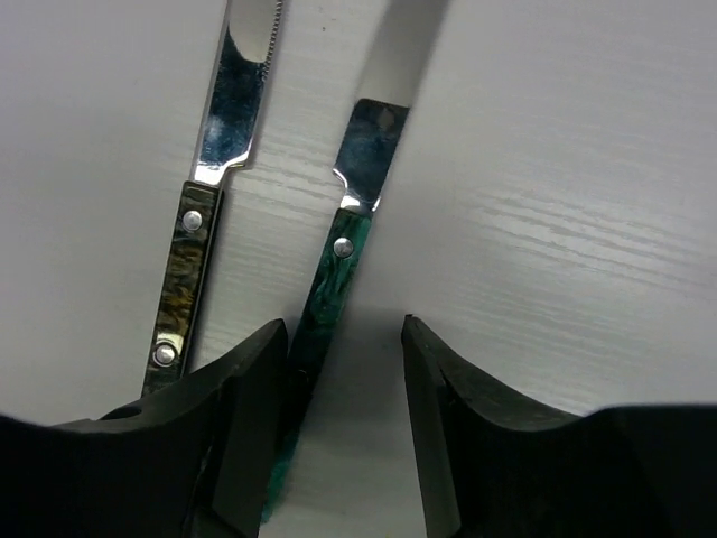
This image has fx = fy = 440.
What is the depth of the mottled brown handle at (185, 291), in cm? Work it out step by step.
Actual span ≈ 1.3 cm
Opposite edges: (162, 287), (200, 295)
Span in pixels = √((200 − 162)² + (295 − 287)²) = 39 px
Distance = focal length × actual span ÷ span in pixels = 440 × 1.3 ÷ 39 = 14.7 cm
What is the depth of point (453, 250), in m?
0.144
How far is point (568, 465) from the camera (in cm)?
4.0
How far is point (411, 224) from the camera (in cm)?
14.4
